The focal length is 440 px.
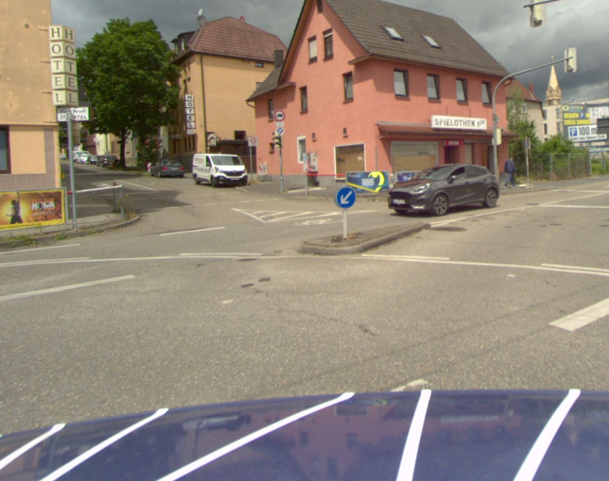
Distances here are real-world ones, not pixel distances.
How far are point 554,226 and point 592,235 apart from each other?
1.69m

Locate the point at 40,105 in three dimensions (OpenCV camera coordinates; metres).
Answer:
(-6.95, -3.87, 14.24)

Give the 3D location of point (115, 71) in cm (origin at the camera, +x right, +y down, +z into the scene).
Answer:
(-1421, -1356, 3857)

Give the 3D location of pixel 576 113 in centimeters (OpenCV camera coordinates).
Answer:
(2691, -1231, 3740)

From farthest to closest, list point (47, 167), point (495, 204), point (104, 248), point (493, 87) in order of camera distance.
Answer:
point (493, 87) → point (47, 167) → point (495, 204) → point (104, 248)

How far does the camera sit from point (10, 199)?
11.9m

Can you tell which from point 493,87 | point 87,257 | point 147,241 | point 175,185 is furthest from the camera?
point 175,185

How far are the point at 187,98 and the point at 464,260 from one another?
3769 centimetres

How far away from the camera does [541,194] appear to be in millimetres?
20014

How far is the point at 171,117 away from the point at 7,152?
28.3m

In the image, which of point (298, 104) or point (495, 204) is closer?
point (495, 204)

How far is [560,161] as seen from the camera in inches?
1136

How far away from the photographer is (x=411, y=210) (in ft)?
39.9

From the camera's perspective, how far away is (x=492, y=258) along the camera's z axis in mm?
7632

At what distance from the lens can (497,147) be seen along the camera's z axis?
19201 millimetres

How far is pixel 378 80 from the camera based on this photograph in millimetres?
19225

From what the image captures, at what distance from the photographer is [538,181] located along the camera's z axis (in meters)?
27.2

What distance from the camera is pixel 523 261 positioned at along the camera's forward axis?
7231 mm

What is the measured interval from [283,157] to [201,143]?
15259 mm

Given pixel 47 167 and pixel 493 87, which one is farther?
pixel 493 87

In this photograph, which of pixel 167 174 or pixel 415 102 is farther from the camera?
pixel 167 174

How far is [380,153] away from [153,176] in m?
24.9

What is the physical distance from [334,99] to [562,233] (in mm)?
15322
